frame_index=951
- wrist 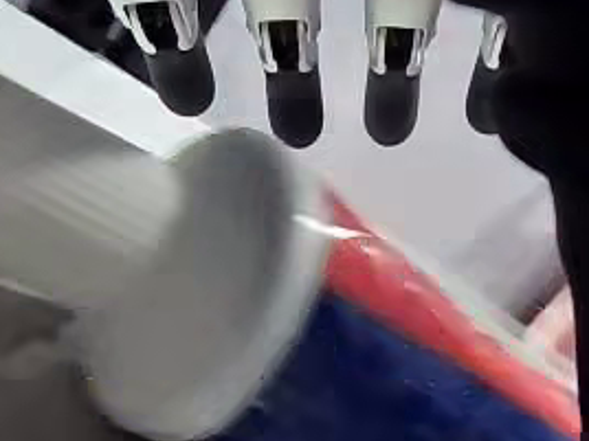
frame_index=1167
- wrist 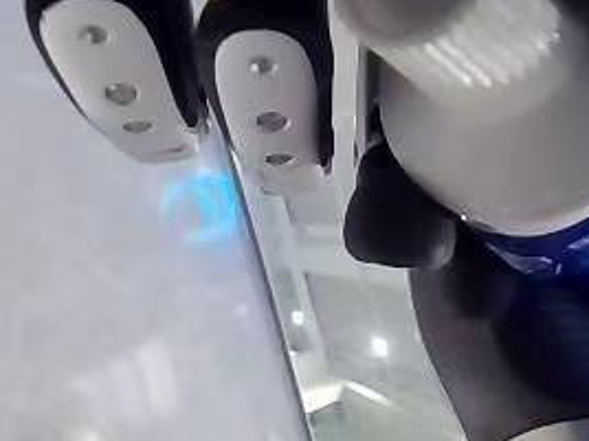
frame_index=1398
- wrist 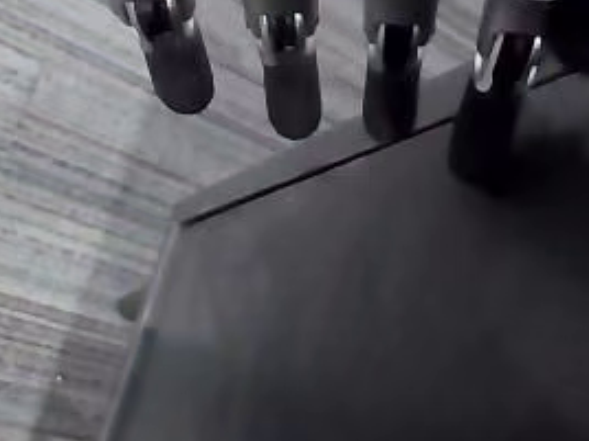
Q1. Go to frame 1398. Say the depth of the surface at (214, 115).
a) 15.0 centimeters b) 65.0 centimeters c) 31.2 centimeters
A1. b) 65.0 centimeters

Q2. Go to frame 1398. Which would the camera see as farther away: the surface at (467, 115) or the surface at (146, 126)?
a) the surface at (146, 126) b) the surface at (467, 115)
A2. a) the surface at (146, 126)

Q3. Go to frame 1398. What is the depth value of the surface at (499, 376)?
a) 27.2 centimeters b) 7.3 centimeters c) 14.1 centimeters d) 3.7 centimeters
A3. c) 14.1 centimeters

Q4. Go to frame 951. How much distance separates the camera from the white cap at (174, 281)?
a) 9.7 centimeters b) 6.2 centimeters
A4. b) 6.2 centimeters

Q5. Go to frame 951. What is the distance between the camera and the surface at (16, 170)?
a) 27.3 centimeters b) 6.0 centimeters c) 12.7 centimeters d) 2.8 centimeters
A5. b) 6.0 centimeters

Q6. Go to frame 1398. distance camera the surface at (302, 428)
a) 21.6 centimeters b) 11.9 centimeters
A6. a) 21.6 centimeters

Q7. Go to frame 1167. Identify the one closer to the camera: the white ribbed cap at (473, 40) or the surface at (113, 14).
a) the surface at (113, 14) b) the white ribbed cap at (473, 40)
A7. b) the white ribbed cap at (473, 40)

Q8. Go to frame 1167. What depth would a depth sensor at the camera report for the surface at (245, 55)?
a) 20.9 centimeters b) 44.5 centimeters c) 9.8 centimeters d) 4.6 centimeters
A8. c) 9.8 centimeters

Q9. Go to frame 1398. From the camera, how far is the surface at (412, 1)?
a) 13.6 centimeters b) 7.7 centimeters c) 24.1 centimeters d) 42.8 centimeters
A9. a) 13.6 centimeters

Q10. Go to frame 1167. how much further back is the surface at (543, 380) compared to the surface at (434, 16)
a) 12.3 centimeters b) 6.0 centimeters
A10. b) 6.0 centimeters

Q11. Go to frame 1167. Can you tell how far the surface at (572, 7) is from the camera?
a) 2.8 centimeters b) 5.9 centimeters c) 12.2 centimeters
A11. b) 5.9 centimeters

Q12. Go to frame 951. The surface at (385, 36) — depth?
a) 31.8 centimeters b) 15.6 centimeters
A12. b) 15.6 centimeters

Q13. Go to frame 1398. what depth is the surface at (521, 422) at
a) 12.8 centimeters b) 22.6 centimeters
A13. a) 12.8 centimeters

